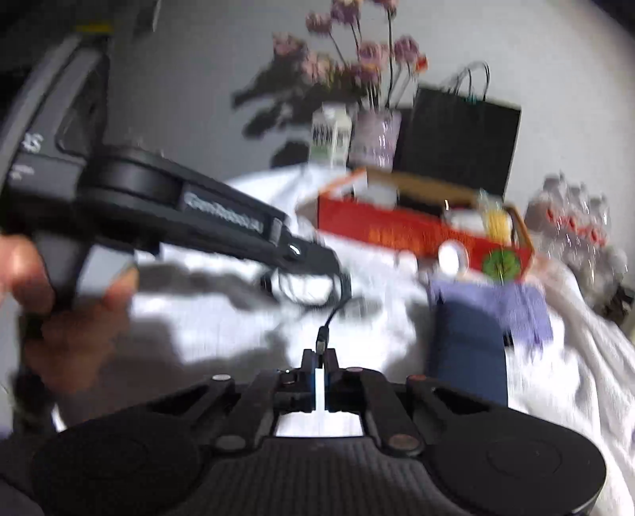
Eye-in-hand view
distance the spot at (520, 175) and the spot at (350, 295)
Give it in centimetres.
59.1 cm

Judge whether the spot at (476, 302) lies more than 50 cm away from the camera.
no

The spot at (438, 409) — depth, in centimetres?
6.5 cm

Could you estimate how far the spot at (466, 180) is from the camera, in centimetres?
54.9 cm

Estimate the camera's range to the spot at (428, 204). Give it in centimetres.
53.0 cm

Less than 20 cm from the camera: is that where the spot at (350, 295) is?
no

